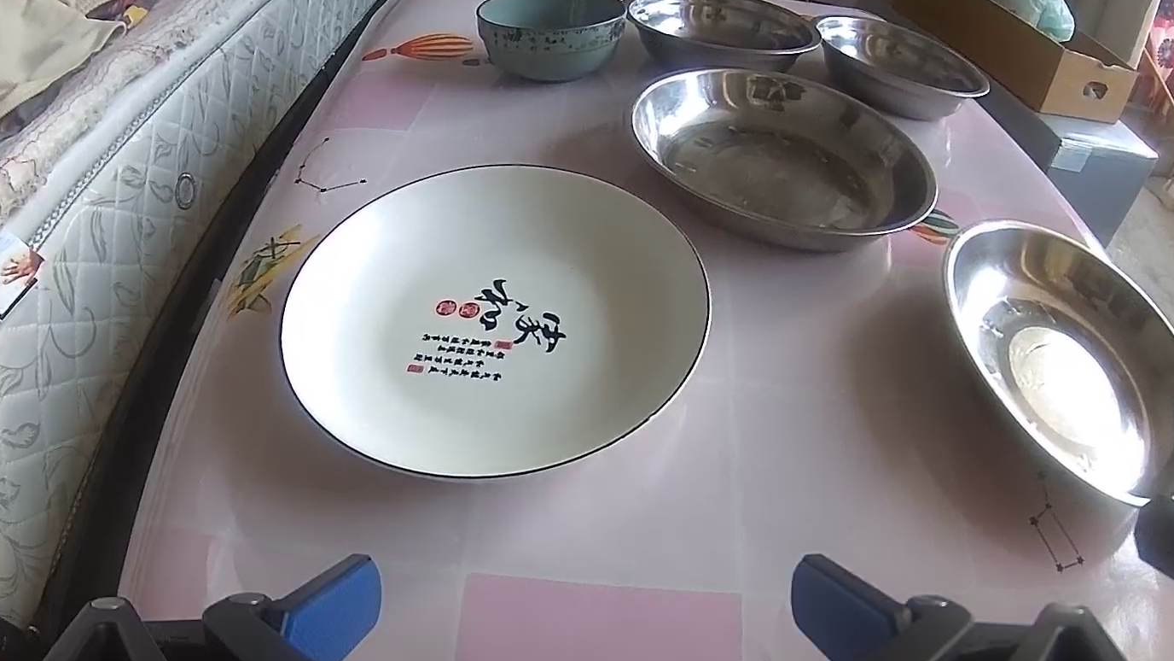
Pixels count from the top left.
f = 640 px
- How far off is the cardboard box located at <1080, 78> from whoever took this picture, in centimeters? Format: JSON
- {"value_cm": 64}
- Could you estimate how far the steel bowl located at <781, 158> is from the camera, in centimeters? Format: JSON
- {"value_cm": 38}
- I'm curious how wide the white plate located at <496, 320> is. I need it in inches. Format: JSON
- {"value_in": 7}
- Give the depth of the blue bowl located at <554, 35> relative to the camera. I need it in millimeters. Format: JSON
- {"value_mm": 394}
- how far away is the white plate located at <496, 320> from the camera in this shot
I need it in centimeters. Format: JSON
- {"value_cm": 29}
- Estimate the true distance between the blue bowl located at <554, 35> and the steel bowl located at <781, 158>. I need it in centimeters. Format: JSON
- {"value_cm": 18}
